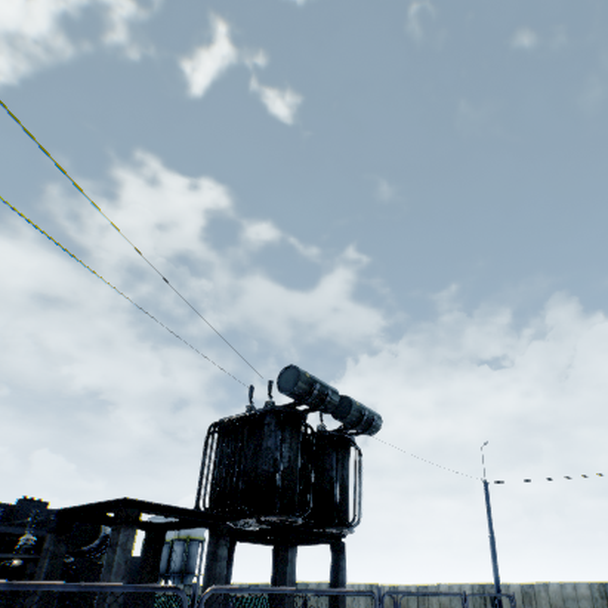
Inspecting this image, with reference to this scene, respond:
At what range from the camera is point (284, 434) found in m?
12.1

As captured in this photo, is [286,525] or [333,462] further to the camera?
[333,462]

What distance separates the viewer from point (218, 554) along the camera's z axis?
9.26 m

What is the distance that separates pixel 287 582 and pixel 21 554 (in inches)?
233

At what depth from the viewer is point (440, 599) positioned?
43.1m

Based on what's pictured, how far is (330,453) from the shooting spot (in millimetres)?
13577

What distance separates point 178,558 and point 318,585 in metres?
29.0

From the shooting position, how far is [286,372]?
40.7 feet

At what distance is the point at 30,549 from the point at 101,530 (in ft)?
5.32

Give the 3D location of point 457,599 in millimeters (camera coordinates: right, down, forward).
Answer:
(15371, 30175, 42079)

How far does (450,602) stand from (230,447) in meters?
43.1

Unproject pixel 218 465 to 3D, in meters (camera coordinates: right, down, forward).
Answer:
(-2.29, 4.60, 12.76)

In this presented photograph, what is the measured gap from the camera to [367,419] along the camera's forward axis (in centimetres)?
1395

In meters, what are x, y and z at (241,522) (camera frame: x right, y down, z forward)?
(-1.54, 5.71, 11.56)

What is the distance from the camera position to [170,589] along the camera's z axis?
4460 mm

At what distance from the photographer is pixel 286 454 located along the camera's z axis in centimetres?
1181

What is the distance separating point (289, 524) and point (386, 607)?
43.1 metres

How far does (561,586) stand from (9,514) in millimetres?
46654

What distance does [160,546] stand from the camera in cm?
1068
